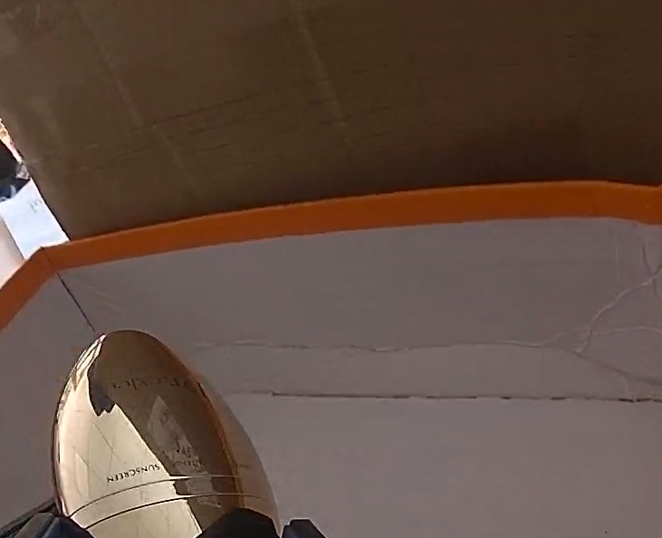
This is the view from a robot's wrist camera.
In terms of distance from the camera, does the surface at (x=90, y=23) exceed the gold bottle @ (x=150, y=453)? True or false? True.
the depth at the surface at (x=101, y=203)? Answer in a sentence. The surface at (x=101, y=203) lies at roughly 28 centimeters from the camera.
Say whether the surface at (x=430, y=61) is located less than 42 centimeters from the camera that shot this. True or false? True.
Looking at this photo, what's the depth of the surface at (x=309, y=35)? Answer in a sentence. In camera coordinates, the surface at (x=309, y=35) has a depth of 22 centimeters.
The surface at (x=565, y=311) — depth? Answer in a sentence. The distance between the lens and the surface at (x=565, y=311) is 26 centimeters.
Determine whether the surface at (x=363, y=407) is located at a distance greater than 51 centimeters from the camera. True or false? False.
